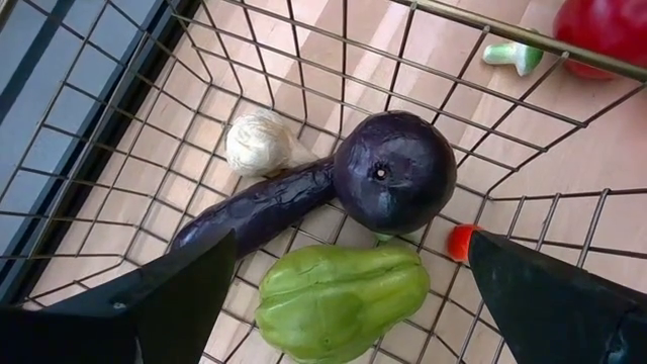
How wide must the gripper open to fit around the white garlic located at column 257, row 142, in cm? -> Approximately 5.0 cm.
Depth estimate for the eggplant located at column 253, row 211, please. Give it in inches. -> Its depth is about 8.1 in.
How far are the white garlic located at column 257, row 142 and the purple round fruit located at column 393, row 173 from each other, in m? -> Straight line: 0.092 m.
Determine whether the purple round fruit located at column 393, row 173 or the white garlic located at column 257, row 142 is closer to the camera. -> The purple round fruit is closer.
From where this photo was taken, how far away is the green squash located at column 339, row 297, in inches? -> Its depth is about 7.0 in.
